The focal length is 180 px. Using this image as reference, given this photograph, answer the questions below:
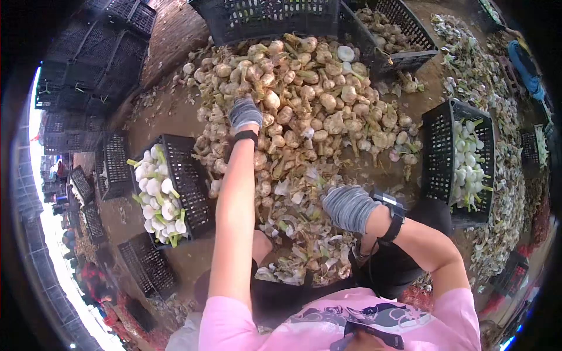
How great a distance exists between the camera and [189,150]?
0.758 metres

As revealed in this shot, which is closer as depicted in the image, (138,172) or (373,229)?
(373,229)

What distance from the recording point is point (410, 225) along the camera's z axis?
0.244m

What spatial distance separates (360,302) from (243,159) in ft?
1.195

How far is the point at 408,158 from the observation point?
0.574m

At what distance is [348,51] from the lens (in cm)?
48.3

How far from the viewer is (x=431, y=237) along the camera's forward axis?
23.0 cm

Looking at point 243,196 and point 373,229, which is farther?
point 243,196

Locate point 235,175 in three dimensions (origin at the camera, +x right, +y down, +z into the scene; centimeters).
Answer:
(-10.0, -0.8, 32.6)

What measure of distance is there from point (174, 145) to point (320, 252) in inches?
30.39

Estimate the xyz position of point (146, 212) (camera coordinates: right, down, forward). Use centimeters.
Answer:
(-54.9, 12.7, 52.3)

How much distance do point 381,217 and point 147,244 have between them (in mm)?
1034

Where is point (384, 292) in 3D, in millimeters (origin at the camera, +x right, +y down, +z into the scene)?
(420, 498, 589)

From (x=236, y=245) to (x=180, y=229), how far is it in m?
0.440

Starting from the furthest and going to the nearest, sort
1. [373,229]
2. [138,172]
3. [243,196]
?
[138,172] > [243,196] > [373,229]

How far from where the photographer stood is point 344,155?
26.71 inches

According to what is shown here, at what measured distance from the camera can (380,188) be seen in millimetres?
682

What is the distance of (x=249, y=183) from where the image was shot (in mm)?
343

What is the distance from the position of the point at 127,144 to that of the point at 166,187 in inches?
33.91

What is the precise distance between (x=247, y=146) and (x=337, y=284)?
650mm

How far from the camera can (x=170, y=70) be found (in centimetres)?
84.7

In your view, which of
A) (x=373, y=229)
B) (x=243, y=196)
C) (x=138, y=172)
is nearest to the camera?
(x=373, y=229)
